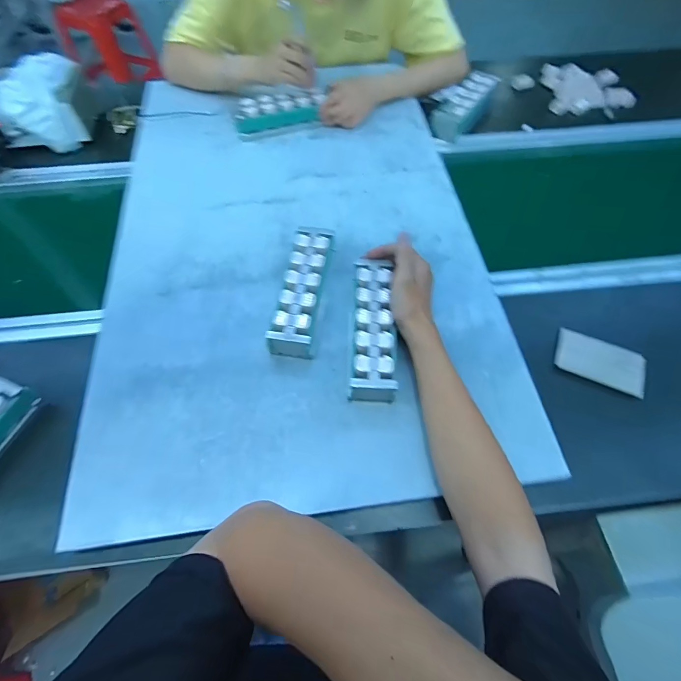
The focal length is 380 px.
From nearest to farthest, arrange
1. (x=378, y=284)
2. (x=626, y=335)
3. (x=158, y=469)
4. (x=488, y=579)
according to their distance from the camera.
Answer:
(x=488, y=579) < (x=158, y=469) < (x=378, y=284) < (x=626, y=335)

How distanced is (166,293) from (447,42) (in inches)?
32.06

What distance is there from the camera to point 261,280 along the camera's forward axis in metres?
0.561

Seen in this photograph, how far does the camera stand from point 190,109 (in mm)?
787

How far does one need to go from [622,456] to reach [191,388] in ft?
1.956

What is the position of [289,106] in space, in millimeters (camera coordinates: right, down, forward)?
(-95, -438, 718)

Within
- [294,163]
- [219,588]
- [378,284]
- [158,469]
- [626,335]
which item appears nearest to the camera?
[219,588]

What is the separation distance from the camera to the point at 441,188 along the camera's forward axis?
662mm

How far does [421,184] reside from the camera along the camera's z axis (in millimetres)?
661

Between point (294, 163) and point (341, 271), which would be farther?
point (294, 163)

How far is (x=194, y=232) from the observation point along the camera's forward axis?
60.0 cm

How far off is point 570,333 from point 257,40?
2.676 feet

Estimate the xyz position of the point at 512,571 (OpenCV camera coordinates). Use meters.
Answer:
(0.147, 0.197, 0.327)

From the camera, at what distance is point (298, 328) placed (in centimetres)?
47.6

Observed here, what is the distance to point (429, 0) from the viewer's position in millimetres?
788

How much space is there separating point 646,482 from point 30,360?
87.3cm

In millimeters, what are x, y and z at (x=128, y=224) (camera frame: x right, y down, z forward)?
(-335, -183, 606)

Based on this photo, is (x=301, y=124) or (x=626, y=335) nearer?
(x=626, y=335)

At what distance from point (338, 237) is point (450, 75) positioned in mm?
506

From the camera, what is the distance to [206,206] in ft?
2.054

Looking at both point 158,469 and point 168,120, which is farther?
point 168,120

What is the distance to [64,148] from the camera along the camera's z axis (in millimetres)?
765

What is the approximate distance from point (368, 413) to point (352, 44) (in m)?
0.811
